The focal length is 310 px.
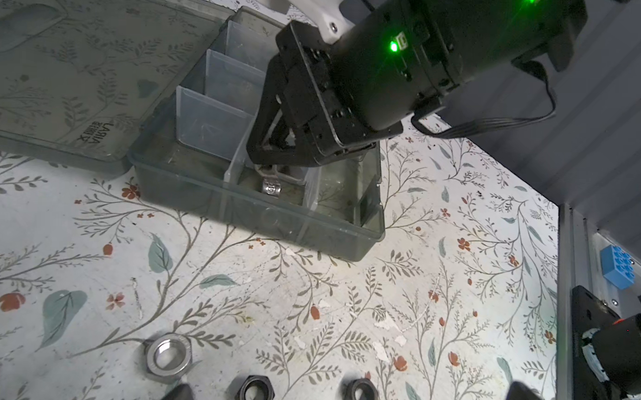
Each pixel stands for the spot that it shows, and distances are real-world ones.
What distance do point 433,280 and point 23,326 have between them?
1.021 ft

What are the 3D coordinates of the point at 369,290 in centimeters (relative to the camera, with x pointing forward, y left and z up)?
(27.8, -4.6, -7.8)

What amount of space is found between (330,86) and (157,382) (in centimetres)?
19.0

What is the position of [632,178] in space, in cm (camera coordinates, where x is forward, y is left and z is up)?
(46.4, -50.9, 3.4)

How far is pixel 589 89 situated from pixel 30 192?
66.9 centimetres

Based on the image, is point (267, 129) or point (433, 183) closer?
point (267, 129)

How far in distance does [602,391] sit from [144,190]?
1.514 feet

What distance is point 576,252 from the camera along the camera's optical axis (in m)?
0.45

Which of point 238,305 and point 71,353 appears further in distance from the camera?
point 238,305

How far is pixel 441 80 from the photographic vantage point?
0.535ft

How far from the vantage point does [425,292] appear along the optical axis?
29.7cm

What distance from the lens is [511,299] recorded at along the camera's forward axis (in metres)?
0.33

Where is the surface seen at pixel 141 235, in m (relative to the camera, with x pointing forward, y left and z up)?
(0.244, 0.131, -0.026)

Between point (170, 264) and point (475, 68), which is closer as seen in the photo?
point (475, 68)

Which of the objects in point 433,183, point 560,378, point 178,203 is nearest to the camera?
point 178,203

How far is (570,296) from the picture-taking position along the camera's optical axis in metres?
0.37

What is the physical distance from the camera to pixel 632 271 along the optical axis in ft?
1.37

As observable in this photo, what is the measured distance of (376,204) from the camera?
0.28 m

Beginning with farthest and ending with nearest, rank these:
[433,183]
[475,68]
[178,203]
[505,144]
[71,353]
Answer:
1. [505,144]
2. [433,183]
3. [178,203]
4. [71,353]
5. [475,68]

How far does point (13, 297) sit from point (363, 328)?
0.23m

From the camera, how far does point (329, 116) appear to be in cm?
16.8

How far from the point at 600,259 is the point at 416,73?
1.697 feet

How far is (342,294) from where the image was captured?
0.875 feet
